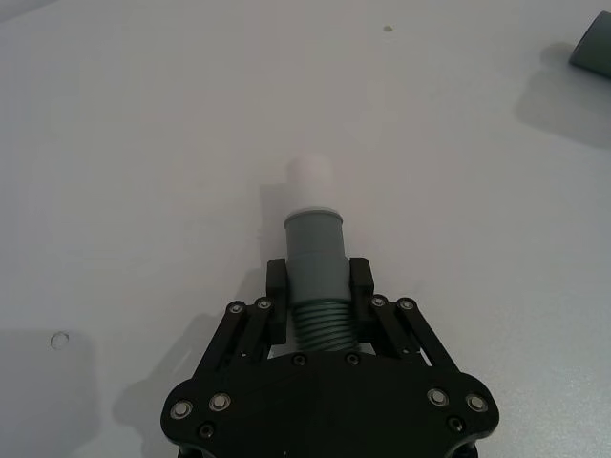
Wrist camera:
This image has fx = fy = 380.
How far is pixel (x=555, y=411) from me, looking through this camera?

6.0in.

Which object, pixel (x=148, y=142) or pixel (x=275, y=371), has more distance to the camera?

Pixel (x=148, y=142).

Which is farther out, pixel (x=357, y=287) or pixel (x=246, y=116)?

Pixel (x=246, y=116).

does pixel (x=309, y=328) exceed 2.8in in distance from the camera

Yes.

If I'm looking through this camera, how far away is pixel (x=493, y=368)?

6.1in.

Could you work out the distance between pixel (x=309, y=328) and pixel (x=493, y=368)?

3.1in.

